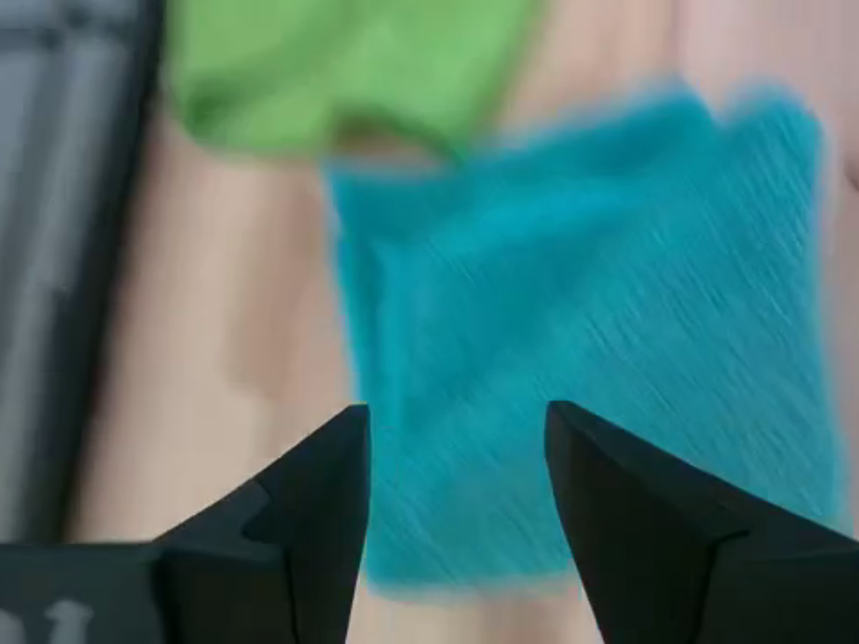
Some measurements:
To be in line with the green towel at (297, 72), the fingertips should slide 5.9 centimetres to the left.
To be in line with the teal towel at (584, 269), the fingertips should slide 5.4 centimetres to the right.
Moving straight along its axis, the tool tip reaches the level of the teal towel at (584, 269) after 10.2 centimetres.
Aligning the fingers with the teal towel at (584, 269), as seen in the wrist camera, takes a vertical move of 0.5 centimetres up.
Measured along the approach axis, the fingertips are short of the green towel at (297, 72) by 19.5 centimetres.
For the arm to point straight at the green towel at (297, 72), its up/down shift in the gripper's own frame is 7.5 centimetres up.
